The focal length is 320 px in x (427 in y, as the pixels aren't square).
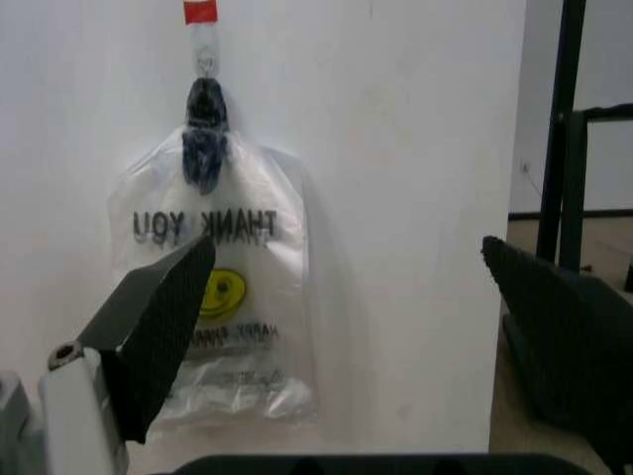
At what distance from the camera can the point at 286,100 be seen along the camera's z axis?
0.521 meters

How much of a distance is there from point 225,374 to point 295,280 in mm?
183

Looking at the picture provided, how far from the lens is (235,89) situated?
1.690ft

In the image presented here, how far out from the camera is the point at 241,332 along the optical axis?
544mm

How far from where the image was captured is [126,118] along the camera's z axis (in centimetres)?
51.7

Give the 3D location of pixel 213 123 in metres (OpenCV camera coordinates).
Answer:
(-0.158, -0.131, 0.490)

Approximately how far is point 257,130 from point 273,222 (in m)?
0.122

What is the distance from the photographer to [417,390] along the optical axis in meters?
0.614

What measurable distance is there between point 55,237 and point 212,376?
1.066ft

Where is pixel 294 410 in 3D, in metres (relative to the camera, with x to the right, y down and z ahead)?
(-0.037, 0.215, 0.533)

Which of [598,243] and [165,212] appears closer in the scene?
[165,212]

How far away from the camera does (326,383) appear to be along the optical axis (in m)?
0.602

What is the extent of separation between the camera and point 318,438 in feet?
2.016

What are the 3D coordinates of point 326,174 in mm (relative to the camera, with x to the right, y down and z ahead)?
(16, -80, 542)

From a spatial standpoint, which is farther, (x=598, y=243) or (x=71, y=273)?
(x=598, y=243)

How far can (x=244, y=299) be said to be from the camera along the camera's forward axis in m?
0.537

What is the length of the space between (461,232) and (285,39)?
38.5cm

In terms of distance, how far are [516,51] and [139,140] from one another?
2.060 feet

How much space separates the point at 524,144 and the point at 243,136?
248.1 centimetres

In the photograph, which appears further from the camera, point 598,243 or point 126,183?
point 598,243

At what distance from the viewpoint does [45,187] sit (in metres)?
0.530
